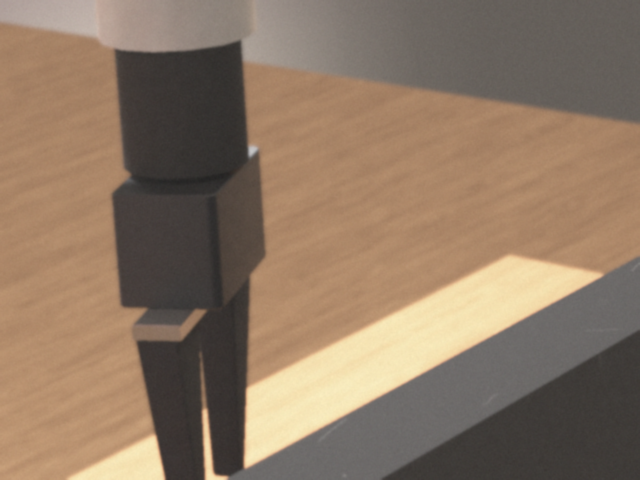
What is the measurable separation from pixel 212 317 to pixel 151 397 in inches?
2.71

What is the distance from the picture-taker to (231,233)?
97.6cm

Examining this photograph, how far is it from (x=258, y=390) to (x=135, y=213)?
1108 millimetres

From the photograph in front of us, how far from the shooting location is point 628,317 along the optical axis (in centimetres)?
47.5

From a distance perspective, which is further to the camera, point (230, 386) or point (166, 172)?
point (230, 386)

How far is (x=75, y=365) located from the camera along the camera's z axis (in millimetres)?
4572

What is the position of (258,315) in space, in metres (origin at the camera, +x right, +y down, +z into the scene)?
(-0.107, 0.131, 4.767)

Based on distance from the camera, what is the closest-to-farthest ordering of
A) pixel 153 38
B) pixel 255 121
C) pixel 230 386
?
pixel 153 38, pixel 230 386, pixel 255 121

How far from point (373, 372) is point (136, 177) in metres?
1.124

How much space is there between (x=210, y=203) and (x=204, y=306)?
0.124 ft

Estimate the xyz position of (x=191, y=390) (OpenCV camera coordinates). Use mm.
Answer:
(-46, 53, 973)

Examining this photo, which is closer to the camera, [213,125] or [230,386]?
[213,125]

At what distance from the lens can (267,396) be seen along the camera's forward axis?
205.1 cm

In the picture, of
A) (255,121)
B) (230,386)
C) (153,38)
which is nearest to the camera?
(153,38)

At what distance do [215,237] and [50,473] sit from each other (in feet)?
10.585

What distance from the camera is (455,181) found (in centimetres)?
545.8

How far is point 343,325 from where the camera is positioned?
4.703 meters

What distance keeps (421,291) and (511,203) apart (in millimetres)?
522

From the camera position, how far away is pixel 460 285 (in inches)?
89.30

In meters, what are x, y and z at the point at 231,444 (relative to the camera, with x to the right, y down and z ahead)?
(-0.034, 0.078, 1.042)

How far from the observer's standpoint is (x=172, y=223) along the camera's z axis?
960 mm

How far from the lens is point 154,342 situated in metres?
0.955

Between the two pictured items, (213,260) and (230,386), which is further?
(230,386)
